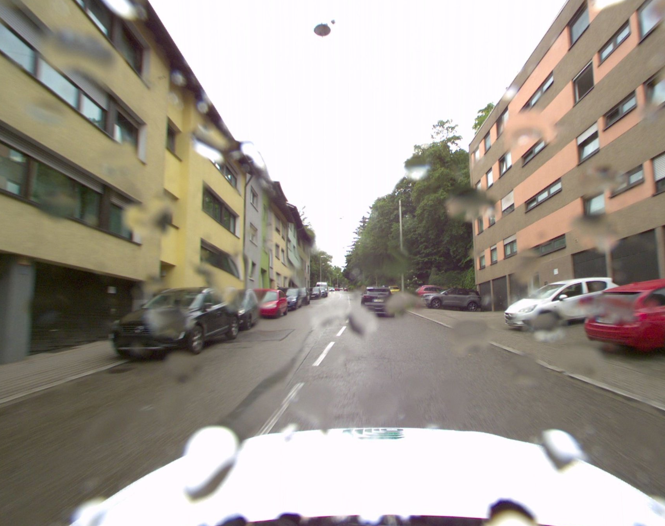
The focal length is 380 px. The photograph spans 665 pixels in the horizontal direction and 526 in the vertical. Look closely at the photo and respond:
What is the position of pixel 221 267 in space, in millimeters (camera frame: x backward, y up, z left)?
(-21710, -282, 6042)

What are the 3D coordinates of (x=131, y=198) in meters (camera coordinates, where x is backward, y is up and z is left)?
(-12.99, 2.02, 6.36)

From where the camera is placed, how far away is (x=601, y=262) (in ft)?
47.2

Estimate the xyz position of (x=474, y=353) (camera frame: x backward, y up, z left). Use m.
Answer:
(-8.37, -2.05, -3.29)

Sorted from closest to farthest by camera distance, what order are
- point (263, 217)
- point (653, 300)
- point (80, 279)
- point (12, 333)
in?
1. point (653, 300)
2. point (12, 333)
3. point (80, 279)
4. point (263, 217)

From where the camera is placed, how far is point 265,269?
3225cm

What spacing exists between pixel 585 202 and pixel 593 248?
6.90ft

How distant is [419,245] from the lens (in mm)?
37876

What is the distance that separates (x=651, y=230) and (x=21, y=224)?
17.6m

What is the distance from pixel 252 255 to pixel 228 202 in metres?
6.12

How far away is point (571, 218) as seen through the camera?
1633 centimetres

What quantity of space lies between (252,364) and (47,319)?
18.7 feet

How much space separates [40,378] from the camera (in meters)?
7.41

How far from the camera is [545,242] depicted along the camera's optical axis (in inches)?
737

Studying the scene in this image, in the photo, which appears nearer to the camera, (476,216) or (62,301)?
(62,301)

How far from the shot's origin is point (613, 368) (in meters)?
6.33

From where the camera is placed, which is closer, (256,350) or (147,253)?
(256,350)

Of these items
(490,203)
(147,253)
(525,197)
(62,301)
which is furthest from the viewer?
(490,203)

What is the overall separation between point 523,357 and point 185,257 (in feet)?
45.0

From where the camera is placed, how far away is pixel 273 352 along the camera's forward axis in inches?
357

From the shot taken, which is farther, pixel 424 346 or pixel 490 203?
pixel 490 203

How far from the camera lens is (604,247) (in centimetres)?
1426

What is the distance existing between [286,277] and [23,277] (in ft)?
112
